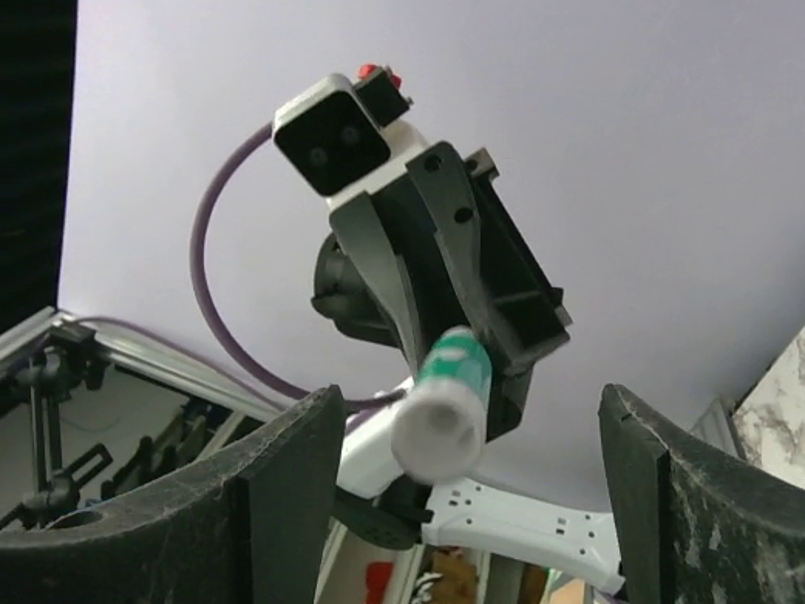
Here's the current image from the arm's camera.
I need to move sideways to line up with the glue stick, and the move is 0.2 inches to the left.
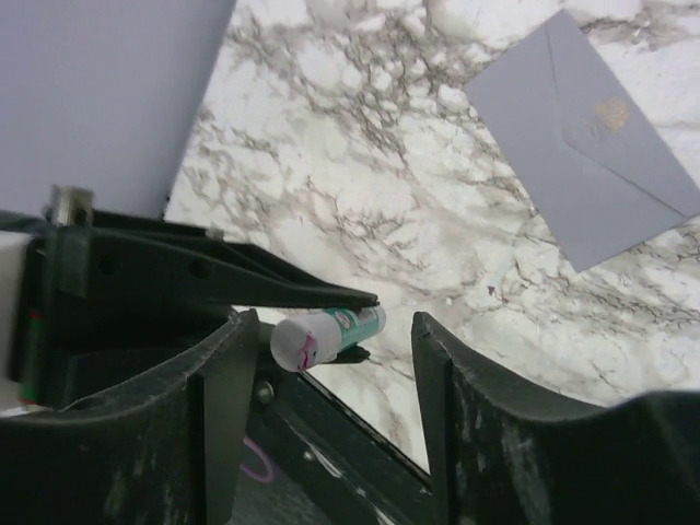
I need to move sideways to line up with the envelope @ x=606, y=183, and the move is 9.1 inches to the right.
